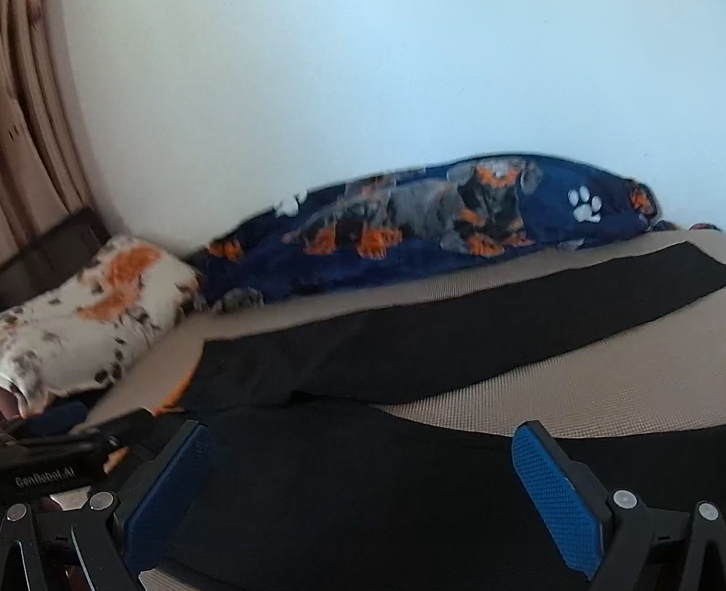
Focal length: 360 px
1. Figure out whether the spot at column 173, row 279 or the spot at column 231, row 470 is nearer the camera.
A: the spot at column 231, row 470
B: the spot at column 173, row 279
A
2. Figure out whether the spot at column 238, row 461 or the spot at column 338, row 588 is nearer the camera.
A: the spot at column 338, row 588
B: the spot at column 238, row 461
A
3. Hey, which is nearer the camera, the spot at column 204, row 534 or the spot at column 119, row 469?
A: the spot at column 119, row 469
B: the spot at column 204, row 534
B
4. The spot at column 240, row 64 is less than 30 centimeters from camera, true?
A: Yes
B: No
B
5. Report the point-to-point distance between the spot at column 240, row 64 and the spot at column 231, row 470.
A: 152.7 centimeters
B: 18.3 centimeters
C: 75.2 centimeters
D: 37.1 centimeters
C
